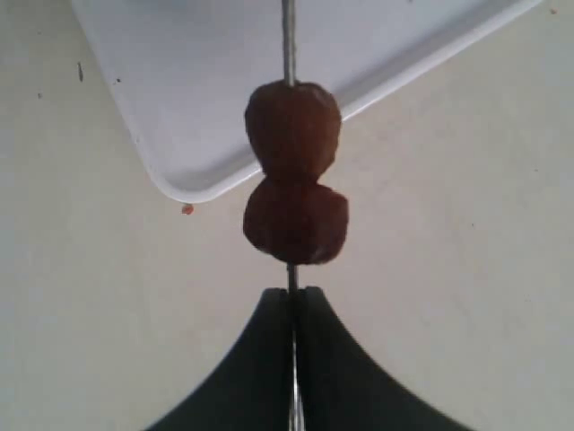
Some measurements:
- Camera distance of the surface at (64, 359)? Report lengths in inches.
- Its depth is about 10 in.
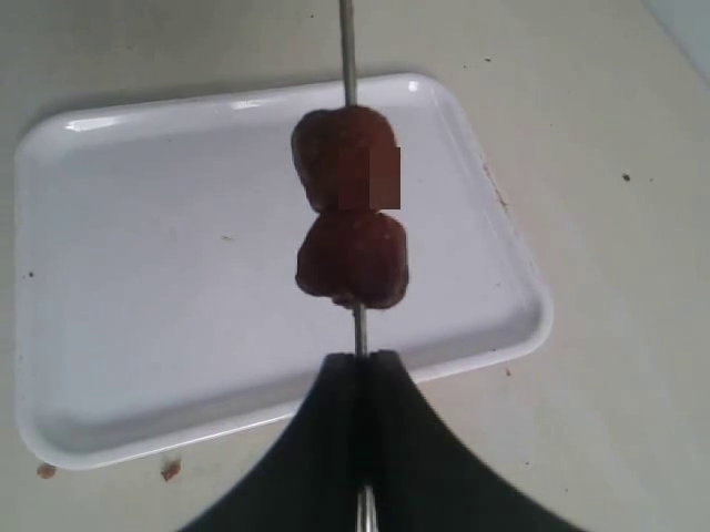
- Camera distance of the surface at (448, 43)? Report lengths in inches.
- Its depth is about 15 in.
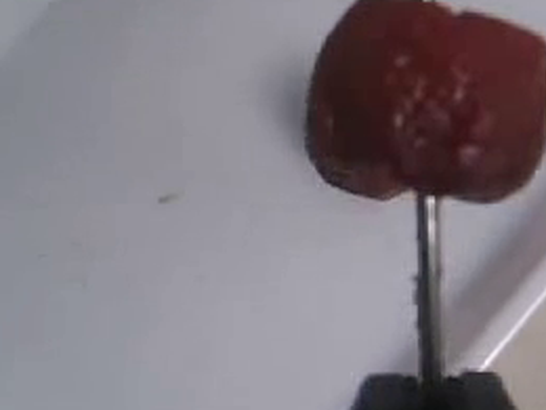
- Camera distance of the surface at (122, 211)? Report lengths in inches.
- Its depth is about 12 in.
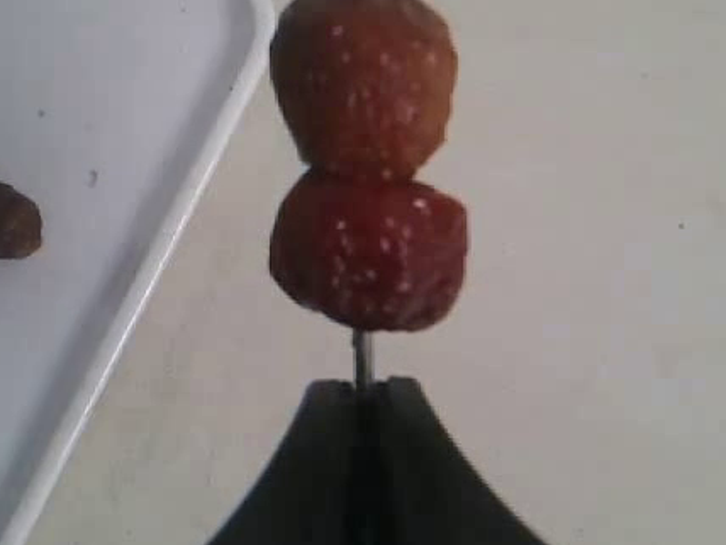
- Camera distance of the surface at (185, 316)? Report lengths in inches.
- Its depth is about 10 in.
